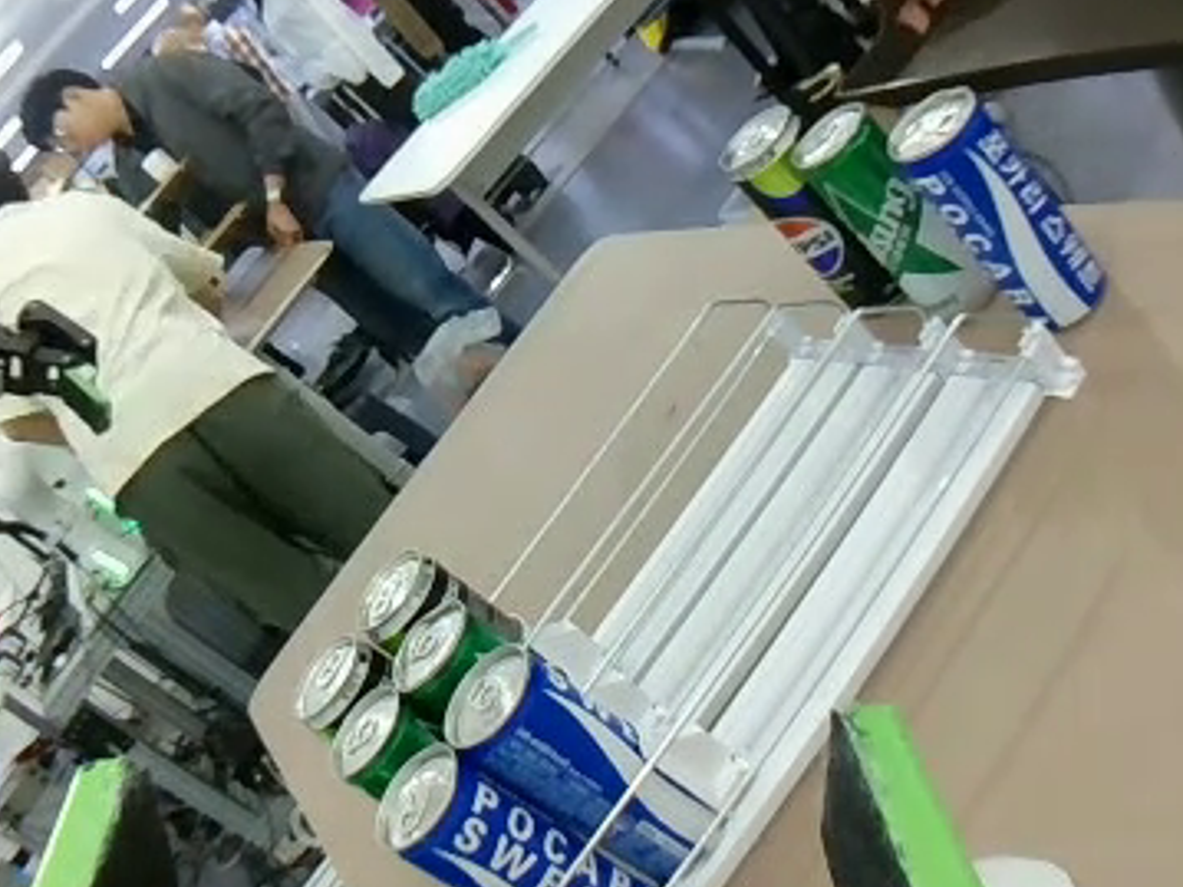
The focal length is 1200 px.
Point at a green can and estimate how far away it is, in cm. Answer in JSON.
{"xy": [380, 736], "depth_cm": 54.9}
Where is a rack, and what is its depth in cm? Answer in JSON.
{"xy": [812, 450], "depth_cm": 67.6}
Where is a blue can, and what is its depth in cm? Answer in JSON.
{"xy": [957, 153], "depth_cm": 53.5}
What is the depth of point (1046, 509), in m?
0.518
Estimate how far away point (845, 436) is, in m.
0.660
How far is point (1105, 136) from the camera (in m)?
2.147
